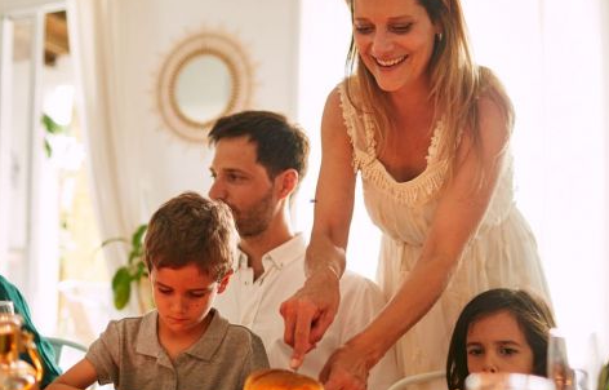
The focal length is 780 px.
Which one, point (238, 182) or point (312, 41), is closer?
point (238, 182)

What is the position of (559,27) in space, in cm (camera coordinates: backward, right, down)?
(-390, 128, -84)

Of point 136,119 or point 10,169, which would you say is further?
point 10,169

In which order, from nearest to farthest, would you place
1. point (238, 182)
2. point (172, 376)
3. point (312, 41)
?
point (172, 376), point (238, 182), point (312, 41)

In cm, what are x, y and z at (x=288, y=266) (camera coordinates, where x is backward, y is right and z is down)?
(-224, -5, 21)

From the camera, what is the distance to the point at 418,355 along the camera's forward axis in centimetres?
199

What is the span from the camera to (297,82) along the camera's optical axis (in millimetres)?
4495

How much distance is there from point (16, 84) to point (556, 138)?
415cm

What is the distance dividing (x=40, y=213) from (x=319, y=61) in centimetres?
261

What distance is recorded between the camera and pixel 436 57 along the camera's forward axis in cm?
189

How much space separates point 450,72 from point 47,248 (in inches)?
230

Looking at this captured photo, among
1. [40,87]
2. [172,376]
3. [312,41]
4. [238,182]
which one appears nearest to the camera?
[172,376]

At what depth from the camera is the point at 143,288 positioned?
4644 millimetres

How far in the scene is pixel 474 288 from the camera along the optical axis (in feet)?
6.50

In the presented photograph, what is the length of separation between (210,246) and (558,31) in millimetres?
2858

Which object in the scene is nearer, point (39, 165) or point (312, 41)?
point (312, 41)

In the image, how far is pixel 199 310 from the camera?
1.63m

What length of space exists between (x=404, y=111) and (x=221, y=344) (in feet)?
2.53

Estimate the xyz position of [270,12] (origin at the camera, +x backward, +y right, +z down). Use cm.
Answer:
(-465, -20, -108)

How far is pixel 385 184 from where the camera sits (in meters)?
1.97

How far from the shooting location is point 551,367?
39.7 inches

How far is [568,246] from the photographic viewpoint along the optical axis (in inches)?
151

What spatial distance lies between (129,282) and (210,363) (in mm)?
3061
